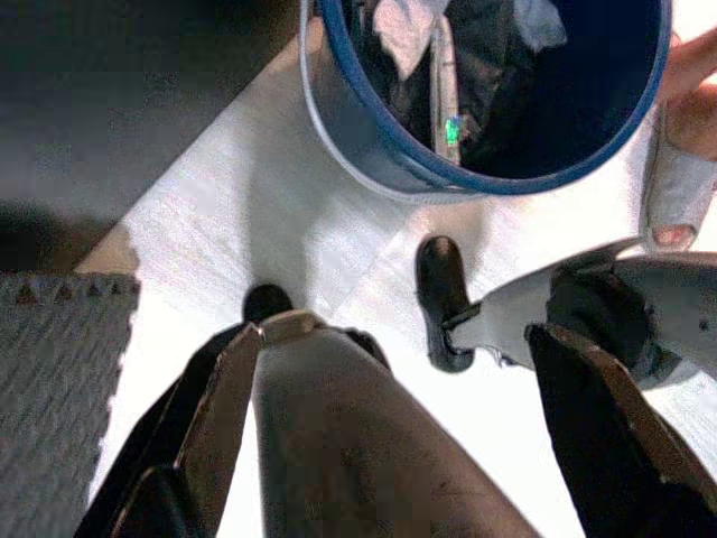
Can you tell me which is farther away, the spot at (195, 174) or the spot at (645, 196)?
the spot at (645, 196)

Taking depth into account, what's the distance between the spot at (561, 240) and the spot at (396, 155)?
17.1 in

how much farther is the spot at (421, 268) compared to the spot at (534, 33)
6.2 in

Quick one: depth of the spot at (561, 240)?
27.3 in

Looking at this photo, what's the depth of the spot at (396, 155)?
14.2 in

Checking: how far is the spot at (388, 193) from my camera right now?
18.5 in

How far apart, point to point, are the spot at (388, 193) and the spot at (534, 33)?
9.0 in

